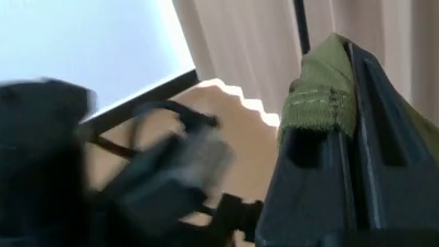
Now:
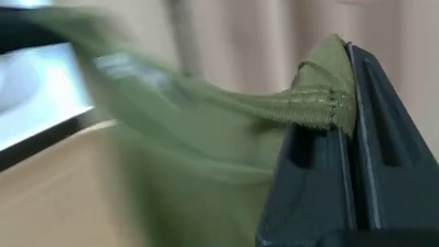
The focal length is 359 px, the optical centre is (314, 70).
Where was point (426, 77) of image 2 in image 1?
out of view
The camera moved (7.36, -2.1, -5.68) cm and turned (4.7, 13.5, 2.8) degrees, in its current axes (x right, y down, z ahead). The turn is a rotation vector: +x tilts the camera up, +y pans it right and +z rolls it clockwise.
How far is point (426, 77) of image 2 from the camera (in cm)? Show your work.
Same point in image 1: out of view, so can't triangulate
Depth by eye ≈ 71.2 cm
